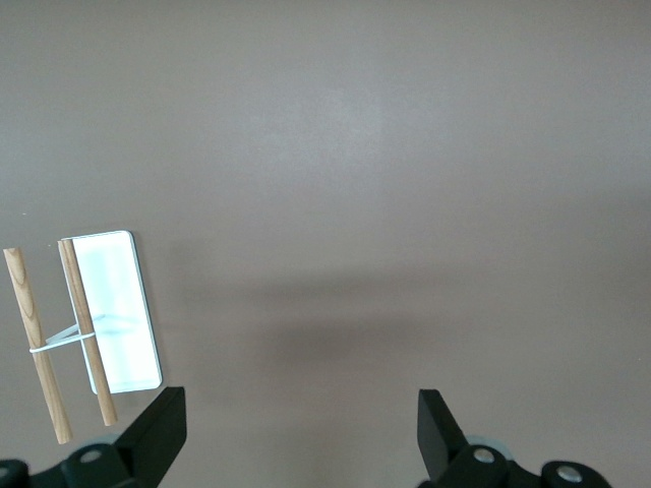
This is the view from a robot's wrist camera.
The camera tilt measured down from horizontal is 82 deg.
